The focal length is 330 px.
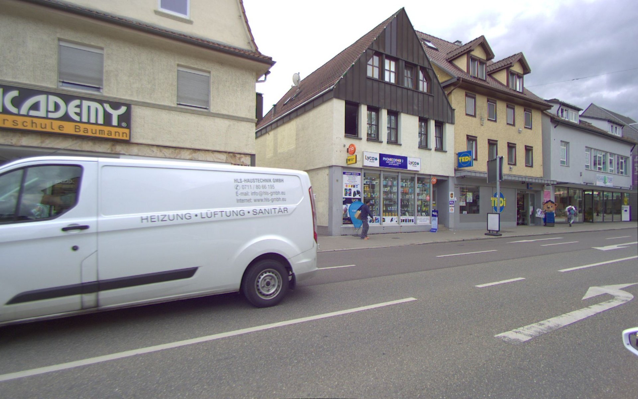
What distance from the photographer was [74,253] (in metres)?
3.45

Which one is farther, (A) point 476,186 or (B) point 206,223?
(A) point 476,186

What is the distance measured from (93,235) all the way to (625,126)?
169 ft

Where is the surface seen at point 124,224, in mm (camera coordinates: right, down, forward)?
(-2226, 247, 3698)

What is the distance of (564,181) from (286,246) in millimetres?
28137

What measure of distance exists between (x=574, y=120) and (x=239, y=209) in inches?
1361

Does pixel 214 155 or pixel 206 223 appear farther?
pixel 214 155

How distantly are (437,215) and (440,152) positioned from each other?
374 centimetres

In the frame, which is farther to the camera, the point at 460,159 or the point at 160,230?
the point at 460,159

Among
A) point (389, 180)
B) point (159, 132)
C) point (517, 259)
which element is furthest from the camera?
point (389, 180)

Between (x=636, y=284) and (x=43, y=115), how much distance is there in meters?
15.2

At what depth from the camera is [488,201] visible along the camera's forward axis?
2191cm

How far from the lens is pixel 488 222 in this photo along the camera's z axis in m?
17.3

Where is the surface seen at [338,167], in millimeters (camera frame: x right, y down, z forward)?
(803, -1575, 15614)

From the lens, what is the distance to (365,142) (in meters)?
16.4

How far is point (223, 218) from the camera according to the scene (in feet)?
13.9

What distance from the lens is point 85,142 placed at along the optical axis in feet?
34.4

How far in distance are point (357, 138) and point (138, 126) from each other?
9477 mm

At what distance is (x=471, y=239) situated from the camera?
1465 cm

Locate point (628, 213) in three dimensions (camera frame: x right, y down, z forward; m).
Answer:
(35.15, 1.34, 37.49)

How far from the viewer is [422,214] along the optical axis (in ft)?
61.6

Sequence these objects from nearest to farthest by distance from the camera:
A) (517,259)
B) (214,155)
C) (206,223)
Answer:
(206,223)
(517,259)
(214,155)

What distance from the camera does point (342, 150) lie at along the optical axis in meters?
15.7
